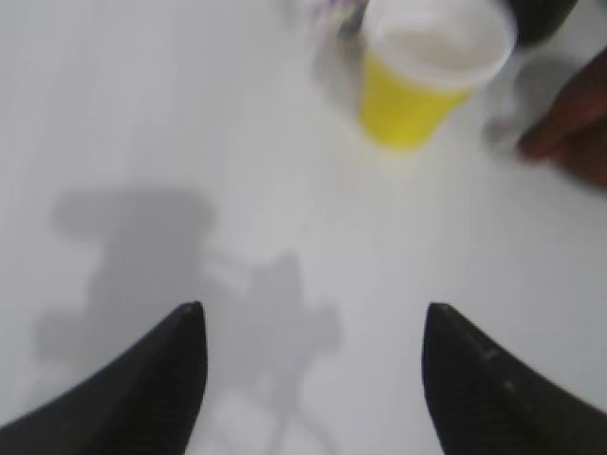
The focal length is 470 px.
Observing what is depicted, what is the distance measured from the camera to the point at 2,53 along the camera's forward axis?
0.995 feet

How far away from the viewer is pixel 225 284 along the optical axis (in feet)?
0.822

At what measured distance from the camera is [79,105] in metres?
0.291

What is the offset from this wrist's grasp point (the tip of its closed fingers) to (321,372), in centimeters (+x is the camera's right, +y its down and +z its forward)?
(0.7, 4.6, 11.7)

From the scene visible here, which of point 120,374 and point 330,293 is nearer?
point 120,374

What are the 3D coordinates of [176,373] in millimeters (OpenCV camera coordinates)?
(-26, 33, 96)

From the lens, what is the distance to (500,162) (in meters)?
0.301

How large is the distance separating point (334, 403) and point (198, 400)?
136 mm

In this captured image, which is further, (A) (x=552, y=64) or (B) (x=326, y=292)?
(A) (x=552, y=64)

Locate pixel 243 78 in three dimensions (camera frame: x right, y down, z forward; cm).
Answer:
(-4.0, -8.9, 31.2)

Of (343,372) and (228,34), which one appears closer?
(343,372)

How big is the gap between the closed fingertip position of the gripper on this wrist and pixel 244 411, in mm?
126

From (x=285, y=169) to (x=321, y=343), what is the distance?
10.5 centimetres

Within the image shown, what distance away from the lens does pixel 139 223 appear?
0.261 metres

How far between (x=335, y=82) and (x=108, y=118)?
0.147 meters

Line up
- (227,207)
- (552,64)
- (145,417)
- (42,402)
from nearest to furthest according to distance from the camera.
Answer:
1. (145,417)
2. (42,402)
3. (227,207)
4. (552,64)

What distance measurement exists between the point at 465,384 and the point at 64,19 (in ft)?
1.120

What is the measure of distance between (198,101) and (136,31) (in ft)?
0.241

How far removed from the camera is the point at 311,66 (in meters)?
0.321

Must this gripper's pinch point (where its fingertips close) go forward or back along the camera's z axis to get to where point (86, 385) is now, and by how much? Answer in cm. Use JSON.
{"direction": "back", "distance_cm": 4.0}

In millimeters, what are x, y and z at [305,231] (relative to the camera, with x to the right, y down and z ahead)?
(1, 11, 268)

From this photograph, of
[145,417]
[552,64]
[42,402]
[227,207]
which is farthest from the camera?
[552,64]

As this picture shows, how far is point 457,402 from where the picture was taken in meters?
0.098

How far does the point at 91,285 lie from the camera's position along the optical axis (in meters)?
0.245

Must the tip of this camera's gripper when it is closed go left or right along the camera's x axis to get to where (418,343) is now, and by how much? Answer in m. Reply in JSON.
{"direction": "right", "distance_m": 0.058}

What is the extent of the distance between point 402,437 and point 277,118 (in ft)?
0.642

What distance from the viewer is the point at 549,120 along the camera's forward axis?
9.69 inches
